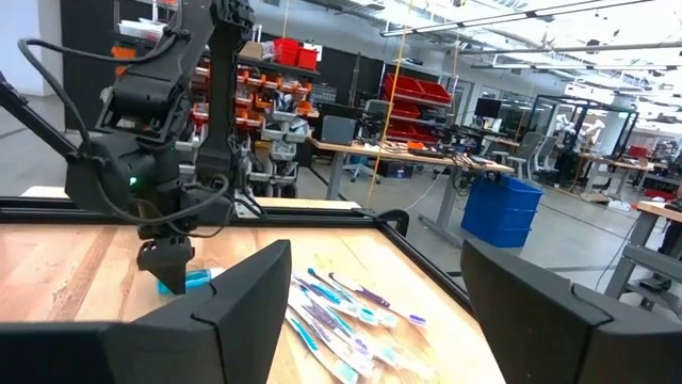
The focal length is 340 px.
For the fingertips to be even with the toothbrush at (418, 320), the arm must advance 31 cm.
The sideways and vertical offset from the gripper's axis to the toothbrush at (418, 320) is 10 cm right and 30 cm down.
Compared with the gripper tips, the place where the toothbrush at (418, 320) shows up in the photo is lower.
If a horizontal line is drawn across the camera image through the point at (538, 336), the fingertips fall above it.
